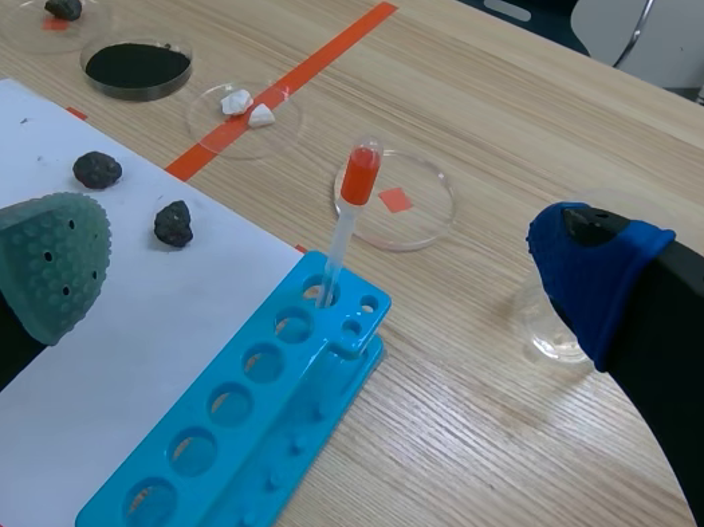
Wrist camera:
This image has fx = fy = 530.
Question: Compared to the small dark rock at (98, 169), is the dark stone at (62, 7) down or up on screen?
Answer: up

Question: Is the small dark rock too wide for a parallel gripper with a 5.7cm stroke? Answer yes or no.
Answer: no

